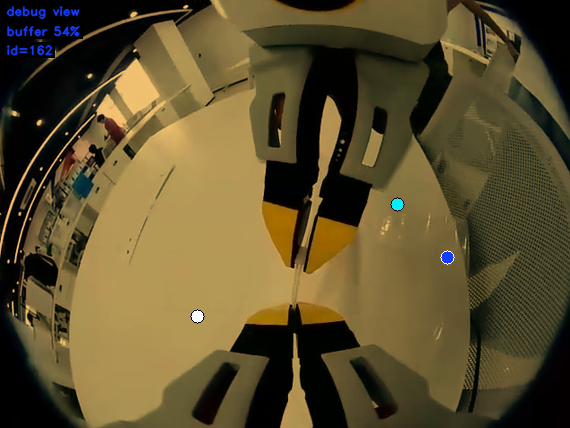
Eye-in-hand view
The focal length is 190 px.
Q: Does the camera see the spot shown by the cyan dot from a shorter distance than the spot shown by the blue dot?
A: no
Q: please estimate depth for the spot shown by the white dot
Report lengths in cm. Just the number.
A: 20.4
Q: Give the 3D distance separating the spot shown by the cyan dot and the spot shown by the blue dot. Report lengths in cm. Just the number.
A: 9.5
